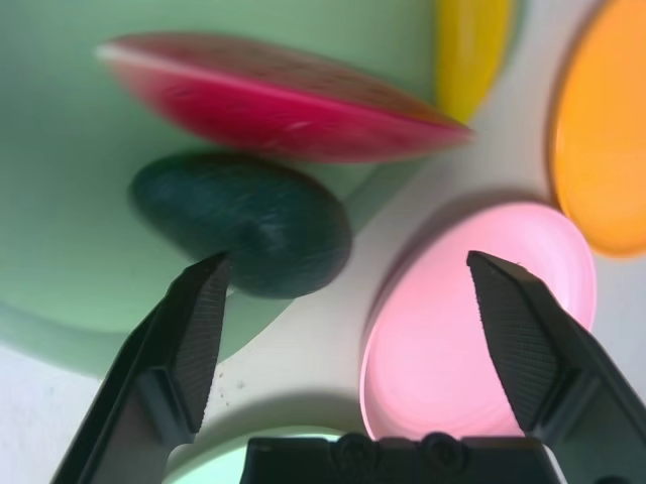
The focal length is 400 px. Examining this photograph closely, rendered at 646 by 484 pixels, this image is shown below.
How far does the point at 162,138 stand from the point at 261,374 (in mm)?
137

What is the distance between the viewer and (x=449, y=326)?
25.7cm

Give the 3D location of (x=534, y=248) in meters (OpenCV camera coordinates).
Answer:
(0.144, 0.005, 0.263)

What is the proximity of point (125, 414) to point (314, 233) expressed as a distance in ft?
0.34

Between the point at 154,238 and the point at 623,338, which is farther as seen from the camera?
the point at 623,338

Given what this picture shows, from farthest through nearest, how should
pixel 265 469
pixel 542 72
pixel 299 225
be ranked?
pixel 542 72
pixel 299 225
pixel 265 469

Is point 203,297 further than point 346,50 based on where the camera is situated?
No

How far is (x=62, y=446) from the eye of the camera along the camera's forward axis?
0.20 m

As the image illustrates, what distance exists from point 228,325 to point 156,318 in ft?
0.41

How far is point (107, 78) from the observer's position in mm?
163

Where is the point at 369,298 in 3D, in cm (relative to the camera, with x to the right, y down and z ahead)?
(3.1, 3.4, 23.7)

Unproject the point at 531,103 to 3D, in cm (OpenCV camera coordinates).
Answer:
(12.9, -8.4, 23.8)

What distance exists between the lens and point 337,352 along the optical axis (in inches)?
9.43

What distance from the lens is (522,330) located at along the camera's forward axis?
92 millimetres

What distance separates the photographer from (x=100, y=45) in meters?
0.16

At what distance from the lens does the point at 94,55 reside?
15.9 centimetres

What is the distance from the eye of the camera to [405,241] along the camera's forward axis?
234 millimetres

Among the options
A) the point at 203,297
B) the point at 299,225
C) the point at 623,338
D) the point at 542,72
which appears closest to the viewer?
the point at 203,297

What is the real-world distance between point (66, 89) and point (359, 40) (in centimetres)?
13.2

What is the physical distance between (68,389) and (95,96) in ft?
0.46

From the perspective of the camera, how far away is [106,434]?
64mm

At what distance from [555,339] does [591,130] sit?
0.24 meters

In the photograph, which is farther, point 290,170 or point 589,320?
point 589,320
